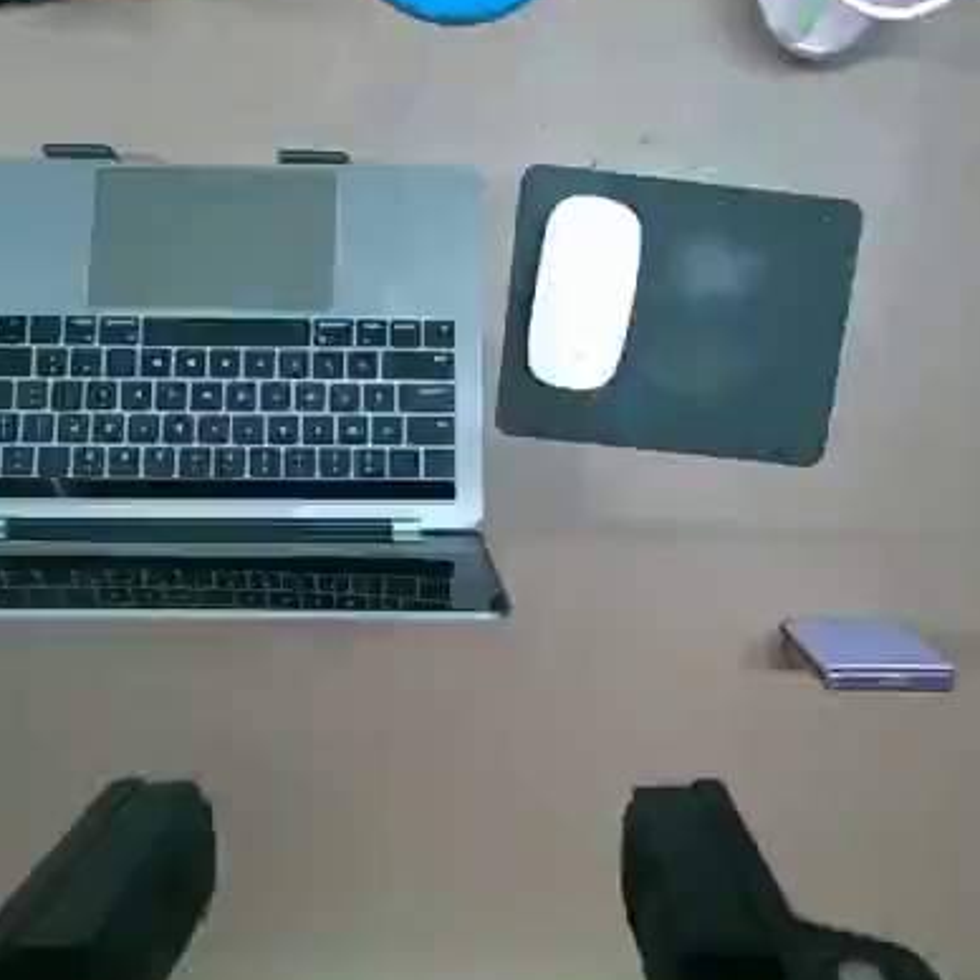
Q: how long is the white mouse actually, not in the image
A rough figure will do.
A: ~111 mm
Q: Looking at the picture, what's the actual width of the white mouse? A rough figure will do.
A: ~56 mm
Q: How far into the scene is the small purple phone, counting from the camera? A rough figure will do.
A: ~571 mm
